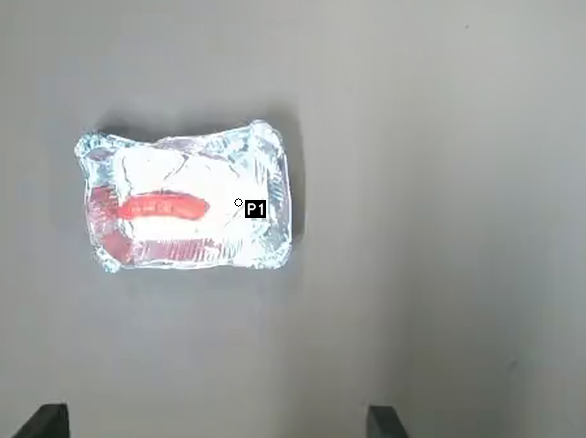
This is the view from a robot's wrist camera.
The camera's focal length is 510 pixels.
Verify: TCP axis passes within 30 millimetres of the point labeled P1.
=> No.
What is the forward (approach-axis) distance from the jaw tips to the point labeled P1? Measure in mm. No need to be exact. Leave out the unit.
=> 426
